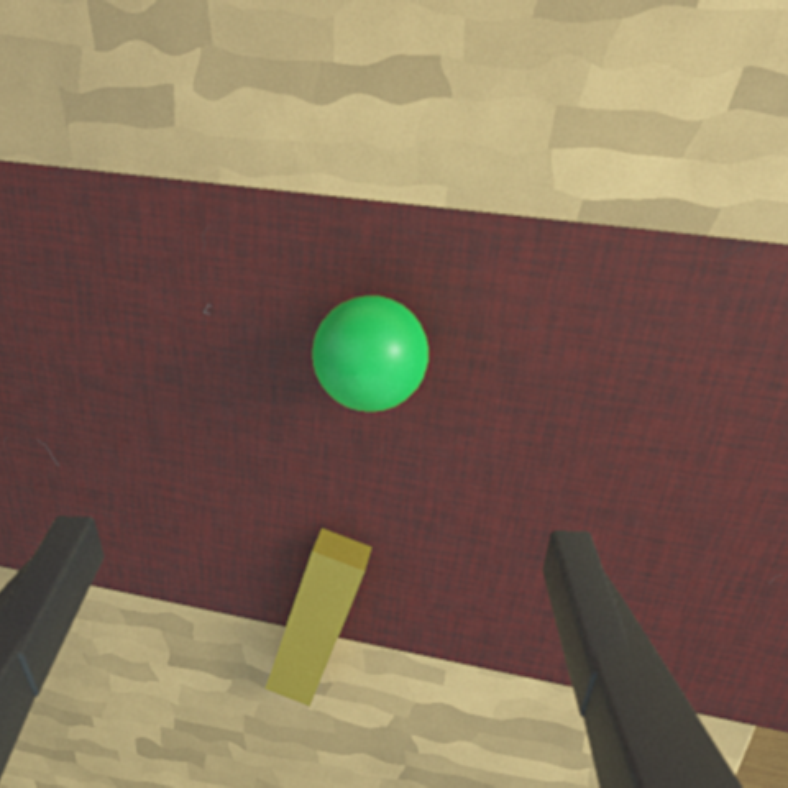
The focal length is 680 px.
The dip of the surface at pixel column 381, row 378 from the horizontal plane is 22 degrees.
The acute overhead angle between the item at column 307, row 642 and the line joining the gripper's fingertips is 74 degrees.
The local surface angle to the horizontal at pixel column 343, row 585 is 0 degrees.
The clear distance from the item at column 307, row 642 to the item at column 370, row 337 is 7.6 centimetres.
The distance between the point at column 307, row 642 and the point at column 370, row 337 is 16.1 centimetres.
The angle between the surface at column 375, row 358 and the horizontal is 23 degrees.
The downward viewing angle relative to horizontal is 63 degrees.
